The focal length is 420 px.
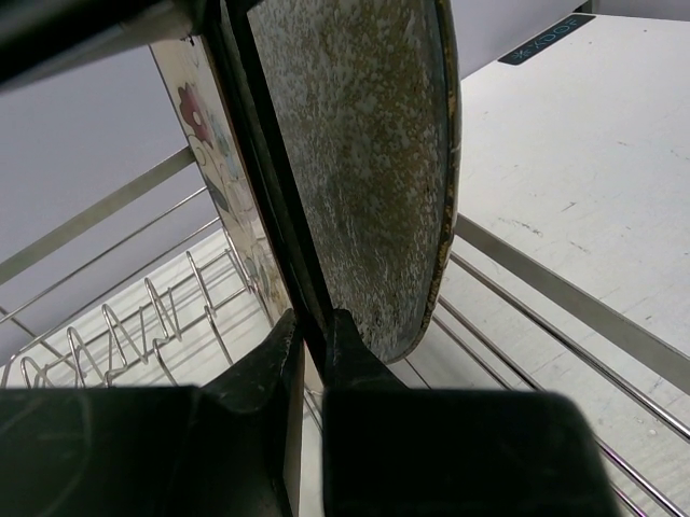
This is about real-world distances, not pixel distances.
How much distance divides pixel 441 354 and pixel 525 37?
524mm

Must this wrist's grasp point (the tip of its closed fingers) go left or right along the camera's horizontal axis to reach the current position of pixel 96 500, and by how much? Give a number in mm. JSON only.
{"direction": "left", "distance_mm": 25}

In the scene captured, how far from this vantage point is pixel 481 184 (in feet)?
1.128

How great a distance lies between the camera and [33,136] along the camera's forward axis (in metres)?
0.352

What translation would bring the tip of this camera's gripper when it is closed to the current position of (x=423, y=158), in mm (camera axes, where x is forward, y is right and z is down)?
(-16, 32, -49)

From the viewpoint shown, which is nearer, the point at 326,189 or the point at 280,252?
the point at 280,252

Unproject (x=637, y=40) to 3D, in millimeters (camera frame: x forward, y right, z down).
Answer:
(395, 283, -210)

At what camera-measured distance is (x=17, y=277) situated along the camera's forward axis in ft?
1.338

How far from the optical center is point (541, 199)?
1.011 feet

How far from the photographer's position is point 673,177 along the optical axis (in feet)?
0.910

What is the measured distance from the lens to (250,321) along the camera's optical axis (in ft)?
1.078

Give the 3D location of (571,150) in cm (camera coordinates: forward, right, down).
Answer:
(33.1, 18.5, -8.9)

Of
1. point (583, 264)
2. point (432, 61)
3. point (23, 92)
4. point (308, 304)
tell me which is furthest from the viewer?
point (23, 92)

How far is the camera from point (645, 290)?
235 mm

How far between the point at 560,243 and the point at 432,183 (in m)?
0.190

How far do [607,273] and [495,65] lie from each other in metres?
0.311

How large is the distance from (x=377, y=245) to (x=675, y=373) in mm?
155

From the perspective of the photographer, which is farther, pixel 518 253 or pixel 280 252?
pixel 518 253

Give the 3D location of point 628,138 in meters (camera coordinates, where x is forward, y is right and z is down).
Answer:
(0.316, 0.220, -0.094)

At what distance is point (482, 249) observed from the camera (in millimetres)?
294

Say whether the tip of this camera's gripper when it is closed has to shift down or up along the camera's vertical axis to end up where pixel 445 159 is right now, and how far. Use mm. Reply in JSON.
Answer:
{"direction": "up", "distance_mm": 44}

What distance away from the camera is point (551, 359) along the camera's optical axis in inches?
9.03

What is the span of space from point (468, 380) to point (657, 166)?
0.301 m

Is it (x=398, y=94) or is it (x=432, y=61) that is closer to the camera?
(x=432, y=61)

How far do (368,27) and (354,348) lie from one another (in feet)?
0.350

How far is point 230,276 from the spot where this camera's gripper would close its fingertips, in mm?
252

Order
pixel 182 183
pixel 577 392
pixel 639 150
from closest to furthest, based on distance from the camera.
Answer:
pixel 577 392 → pixel 639 150 → pixel 182 183
